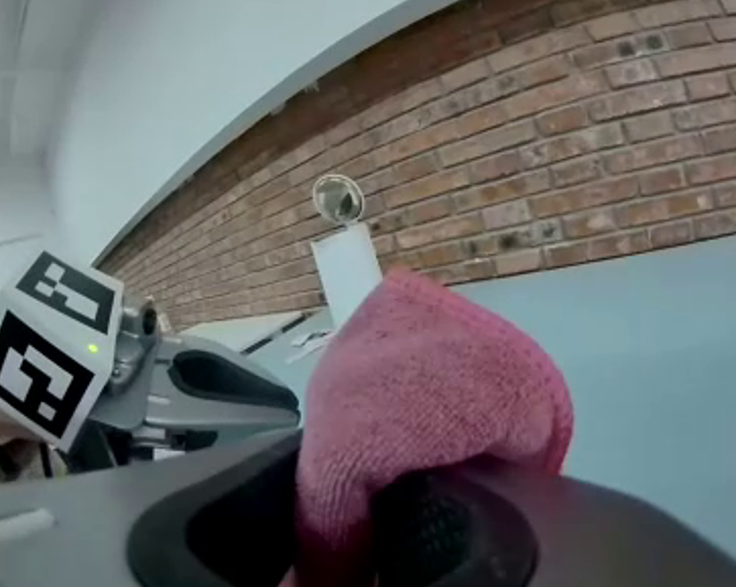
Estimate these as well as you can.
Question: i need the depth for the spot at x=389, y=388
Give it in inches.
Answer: 3 in

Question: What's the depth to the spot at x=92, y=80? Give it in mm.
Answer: 1285 mm

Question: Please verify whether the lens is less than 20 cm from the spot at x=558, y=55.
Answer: No

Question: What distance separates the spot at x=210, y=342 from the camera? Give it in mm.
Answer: 231 mm

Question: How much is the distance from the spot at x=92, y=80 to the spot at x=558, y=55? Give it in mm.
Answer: 2510 mm

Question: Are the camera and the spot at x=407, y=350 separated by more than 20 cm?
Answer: No

